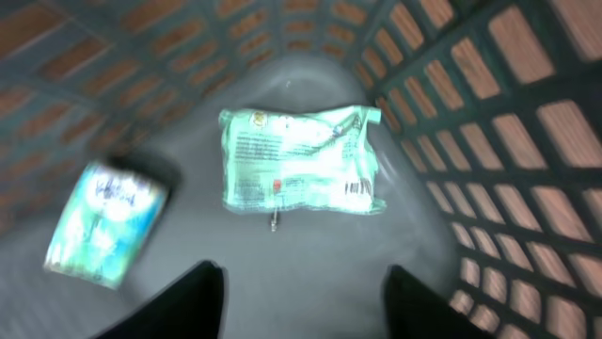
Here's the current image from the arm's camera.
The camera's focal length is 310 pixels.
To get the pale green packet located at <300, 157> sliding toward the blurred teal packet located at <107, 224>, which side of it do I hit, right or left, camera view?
right
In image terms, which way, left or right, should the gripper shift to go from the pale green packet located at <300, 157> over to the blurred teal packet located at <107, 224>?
left
